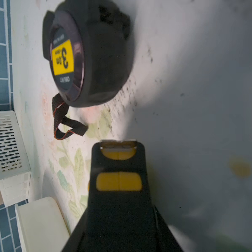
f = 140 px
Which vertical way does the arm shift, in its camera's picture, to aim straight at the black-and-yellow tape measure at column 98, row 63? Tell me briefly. Up, as the camera sees it.
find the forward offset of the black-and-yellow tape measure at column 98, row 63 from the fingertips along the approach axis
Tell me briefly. About 18 mm.
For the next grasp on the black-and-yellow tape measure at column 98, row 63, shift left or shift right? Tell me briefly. Left!
